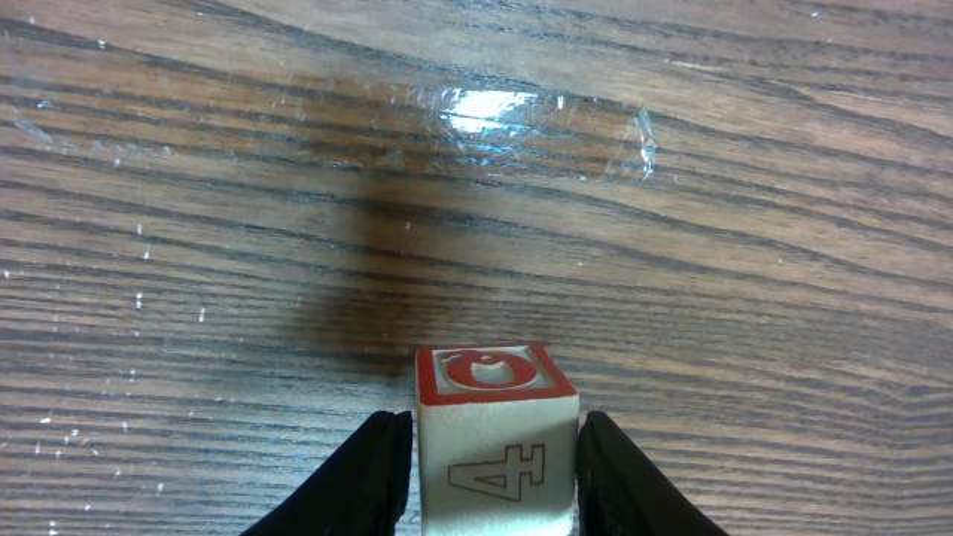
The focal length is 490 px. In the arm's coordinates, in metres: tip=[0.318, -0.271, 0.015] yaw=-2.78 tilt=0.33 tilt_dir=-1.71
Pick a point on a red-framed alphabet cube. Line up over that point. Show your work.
Red-framed alphabet cube: at (495, 390)
Going straight down, the gripper lands at: (473, 440)
Offset right in the image ≈ 0.002 m
Offset up in the image ≈ 0.014 m
Image right, in the arm's axes = (cos(yaw), sin(yaw)) = (cos(-2.78), sin(-2.78)) = (-0.935, -0.354)
Image up, in the arm's axes = (-sin(yaw), cos(yaw)) = (0.354, -0.935)
Move = offset right × image right + offset up × image up = 0.002 × (-0.935, -0.354) + 0.014 × (0.354, -0.935) = (0.003, -0.014) m
New position = tip + move = (0.318, -0.271) + (0.003, -0.014) = (0.321, -0.285) m
Distance to move = √(0.003² + (-0.014)²) = 0.014 m
Lined up before the move (within 0.02 m)? 0.014 < 0.02, so yes
